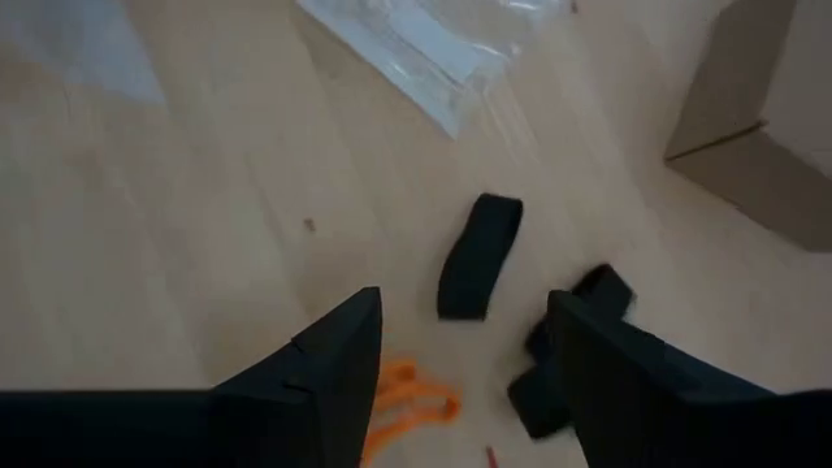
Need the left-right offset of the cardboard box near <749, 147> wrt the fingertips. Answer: Right: 13.5 cm
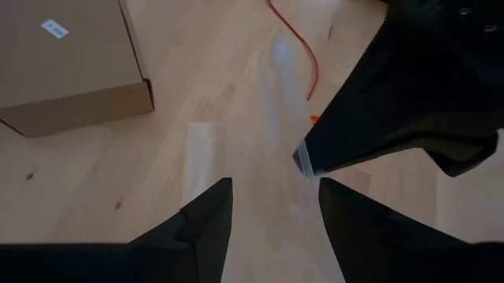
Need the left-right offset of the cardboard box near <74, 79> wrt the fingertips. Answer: Left: 14.1 cm
